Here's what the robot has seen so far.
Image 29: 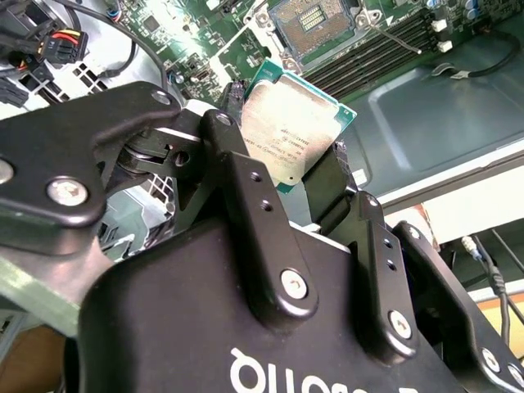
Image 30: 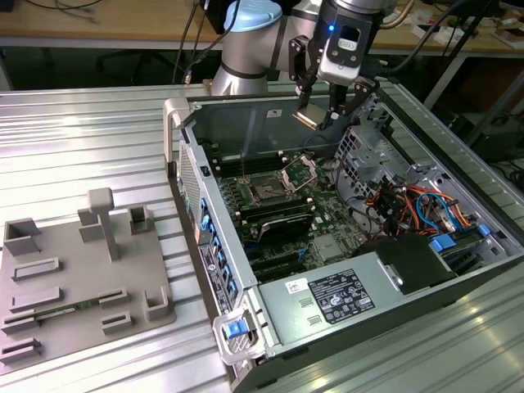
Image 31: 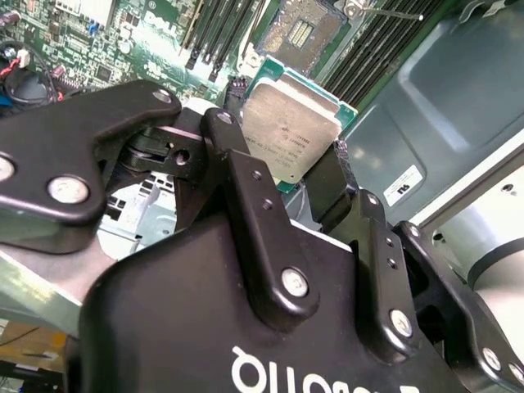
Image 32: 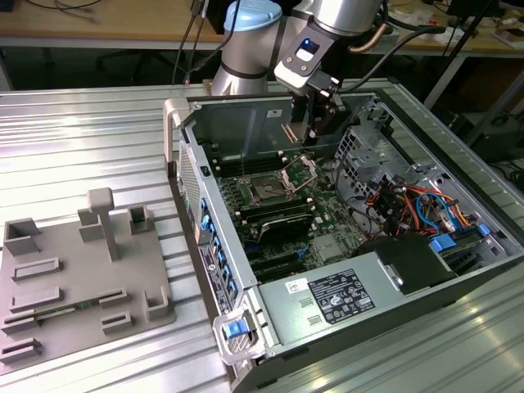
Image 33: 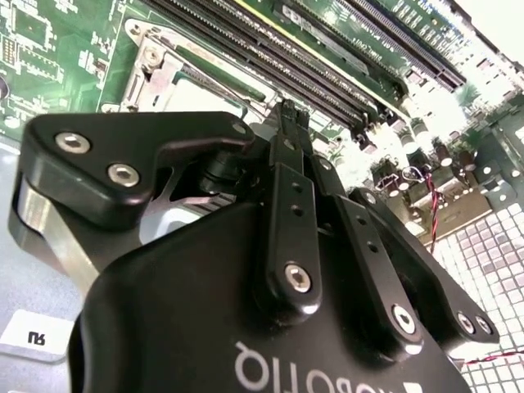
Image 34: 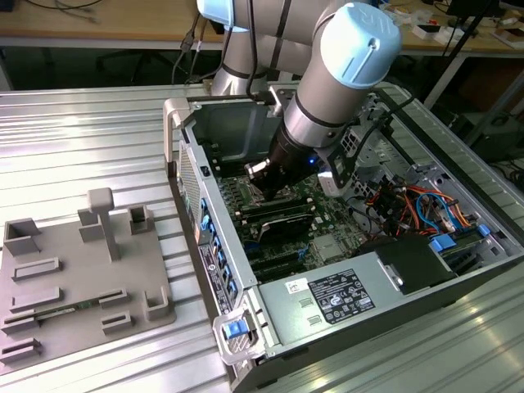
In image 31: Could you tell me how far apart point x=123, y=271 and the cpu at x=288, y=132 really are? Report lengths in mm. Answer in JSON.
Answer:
{"value_mm": 101}
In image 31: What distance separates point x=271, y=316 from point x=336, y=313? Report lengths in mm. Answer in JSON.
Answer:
{"value_mm": 22}
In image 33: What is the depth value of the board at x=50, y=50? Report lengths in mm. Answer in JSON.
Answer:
{"value_mm": 168}
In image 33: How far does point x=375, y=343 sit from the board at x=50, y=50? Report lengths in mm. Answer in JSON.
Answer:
{"value_mm": 199}
